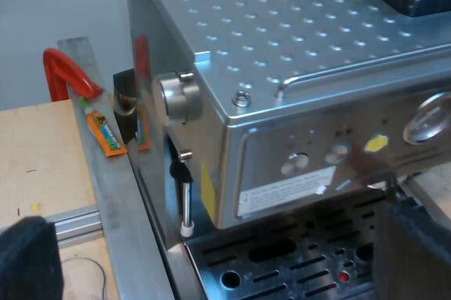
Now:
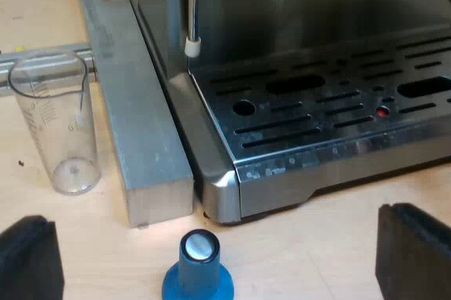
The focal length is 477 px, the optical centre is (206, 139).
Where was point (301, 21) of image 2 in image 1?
hidden
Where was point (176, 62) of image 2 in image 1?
[173, 237]
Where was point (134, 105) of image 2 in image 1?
[140, 280]
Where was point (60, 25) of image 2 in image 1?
[69, 177]
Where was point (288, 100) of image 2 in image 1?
[267, 268]
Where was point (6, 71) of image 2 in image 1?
hidden
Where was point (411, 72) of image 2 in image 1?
[367, 232]
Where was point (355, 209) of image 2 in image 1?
out of view
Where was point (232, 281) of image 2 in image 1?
out of view
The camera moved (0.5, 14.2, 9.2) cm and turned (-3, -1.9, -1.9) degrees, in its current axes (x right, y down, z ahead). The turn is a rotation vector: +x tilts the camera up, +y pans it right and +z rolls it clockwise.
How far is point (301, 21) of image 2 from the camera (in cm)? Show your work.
Match in image 1: hidden, so can't triangulate
Depth by eye ≈ 42.7 cm
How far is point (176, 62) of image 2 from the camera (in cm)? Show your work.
Match in image 1: (173, 237)
Lens distortion: small
With the camera's turn undone = (173, 237) rotated by (3, 1.9, 1.9) degrees = (186, 210)
Shift in y = 210 - 62 = 148 px
Pixels from centre = 210 - 139 = 71 px
Depth = (focal length × move down - pixels from centre × move ahead) / shift = (477 × 14.2 - 71 × 9.2) / 148 = (6773.4 - 653.2) / 148 = 6120.2 / 148 = 41.4 cm
